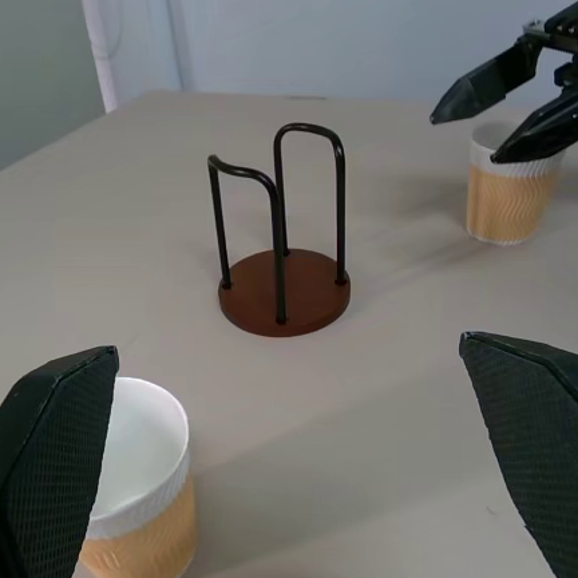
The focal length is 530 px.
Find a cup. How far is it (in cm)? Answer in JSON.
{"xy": [510, 193], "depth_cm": 38.6}
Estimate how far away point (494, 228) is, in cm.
40.8
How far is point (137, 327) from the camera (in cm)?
39.4
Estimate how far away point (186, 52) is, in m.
0.918
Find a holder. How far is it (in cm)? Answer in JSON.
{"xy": [299, 300], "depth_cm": 38.3}
